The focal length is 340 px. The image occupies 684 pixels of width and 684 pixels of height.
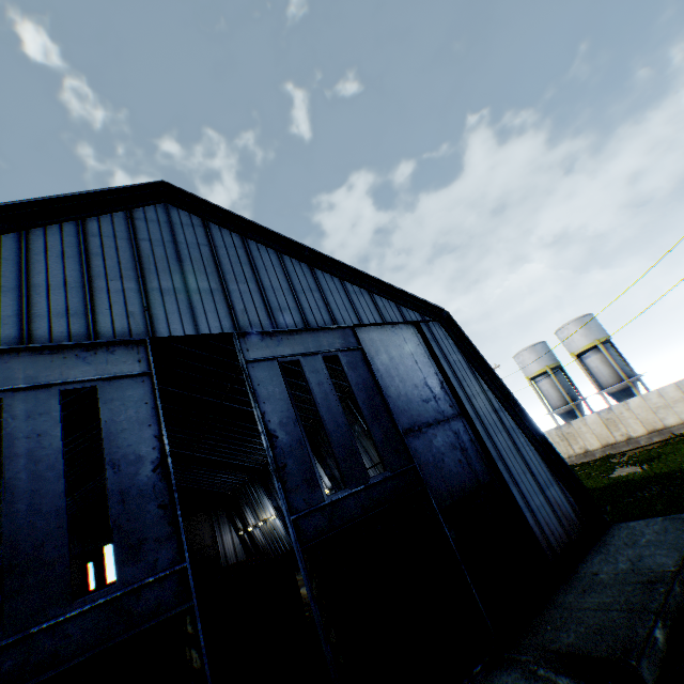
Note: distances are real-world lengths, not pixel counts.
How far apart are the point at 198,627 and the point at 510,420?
13.5 metres

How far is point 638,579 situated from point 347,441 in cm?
899

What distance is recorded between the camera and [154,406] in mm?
8312

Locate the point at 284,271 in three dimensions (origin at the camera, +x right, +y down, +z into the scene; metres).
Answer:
(-2.22, -2.71, 13.25)

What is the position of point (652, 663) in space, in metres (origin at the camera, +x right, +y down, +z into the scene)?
(6.58, 6.80, 7.25)

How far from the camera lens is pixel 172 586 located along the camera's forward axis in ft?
22.1

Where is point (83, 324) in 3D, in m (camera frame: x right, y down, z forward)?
(-6.56, -0.45, 8.69)

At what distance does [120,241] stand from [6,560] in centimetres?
832

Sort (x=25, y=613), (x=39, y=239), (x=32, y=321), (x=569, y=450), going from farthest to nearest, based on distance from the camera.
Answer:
(x=569, y=450)
(x=39, y=239)
(x=32, y=321)
(x=25, y=613)

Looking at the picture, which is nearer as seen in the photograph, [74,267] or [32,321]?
[32,321]

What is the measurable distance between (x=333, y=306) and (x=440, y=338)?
5.59 metres

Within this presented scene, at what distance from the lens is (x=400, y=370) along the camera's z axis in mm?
13406

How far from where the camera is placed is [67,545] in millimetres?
6340

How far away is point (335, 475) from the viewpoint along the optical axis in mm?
27578

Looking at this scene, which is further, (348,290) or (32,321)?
(348,290)

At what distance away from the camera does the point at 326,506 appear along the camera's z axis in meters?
9.02

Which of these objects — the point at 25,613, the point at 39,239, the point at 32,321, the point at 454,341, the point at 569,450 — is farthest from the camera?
the point at 569,450

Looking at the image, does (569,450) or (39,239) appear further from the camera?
(569,450)

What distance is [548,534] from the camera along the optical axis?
1255 cm

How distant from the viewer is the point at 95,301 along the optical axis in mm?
9133

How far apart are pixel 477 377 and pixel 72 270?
1534cm

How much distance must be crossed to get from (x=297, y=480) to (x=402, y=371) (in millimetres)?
6184

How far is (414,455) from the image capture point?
11.5m
